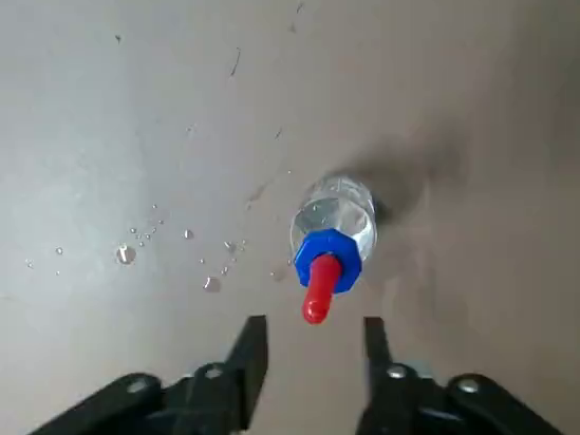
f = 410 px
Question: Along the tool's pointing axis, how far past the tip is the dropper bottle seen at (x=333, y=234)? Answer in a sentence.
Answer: Moving straight along its axis, the tool tip reaches the level of the dropper bottle seen at (x=333, y=234) after 6.5 cm.

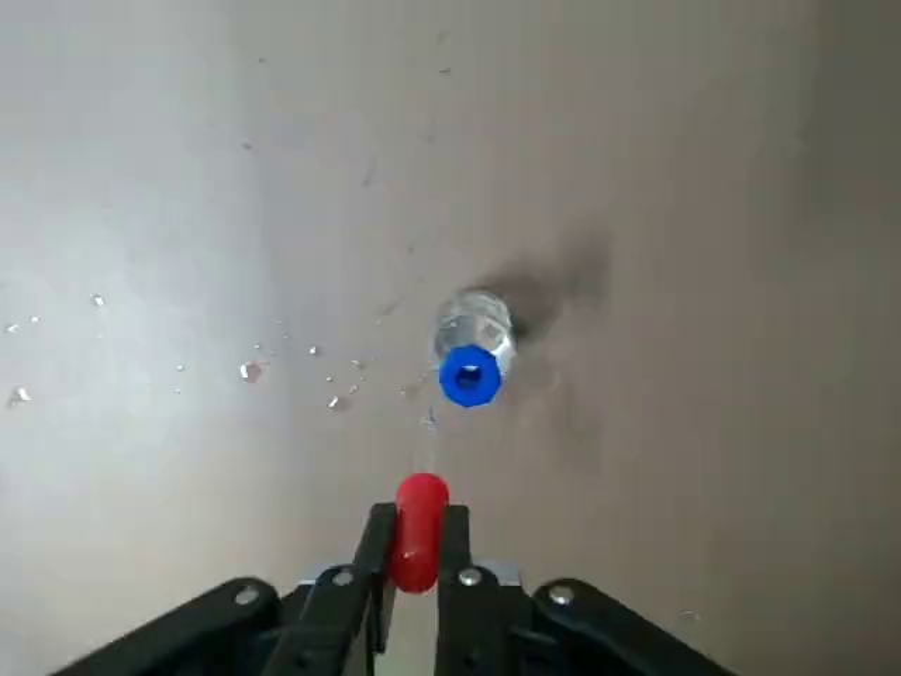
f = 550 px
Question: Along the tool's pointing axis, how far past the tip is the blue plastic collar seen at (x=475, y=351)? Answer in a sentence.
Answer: Moving straight along its axis, the tool tip reaches the level of the blue plastic collar seen at (x=475, y=351) after 15.8 cm.

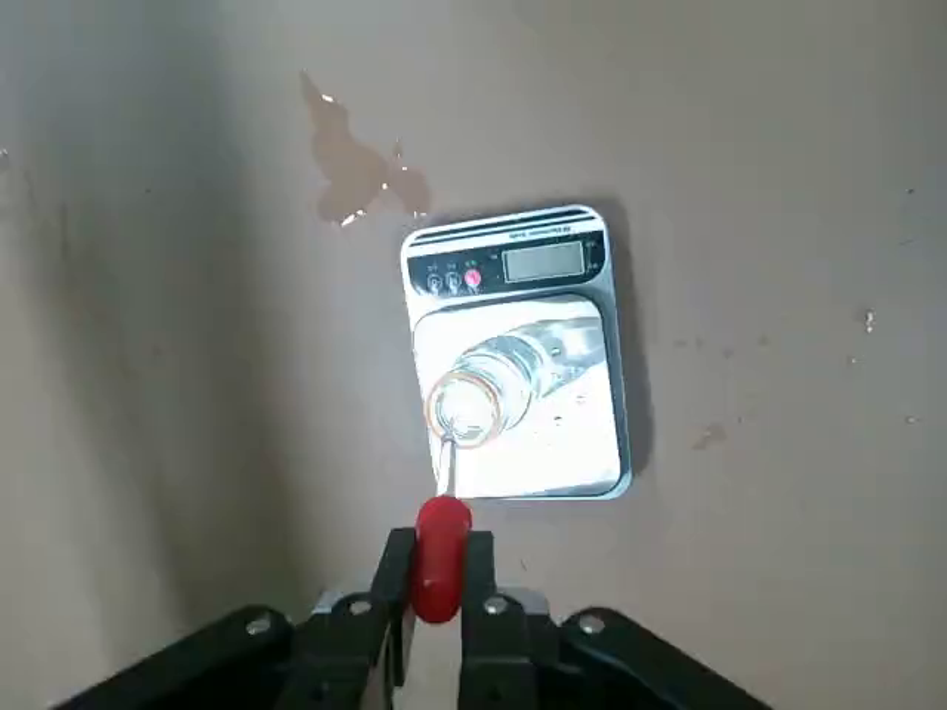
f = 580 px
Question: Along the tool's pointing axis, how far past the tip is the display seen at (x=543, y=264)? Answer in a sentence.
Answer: Moving straight along its axis, the tool tip reaches the level of the display seen at (x=543, y=264) after 24.2 cm.

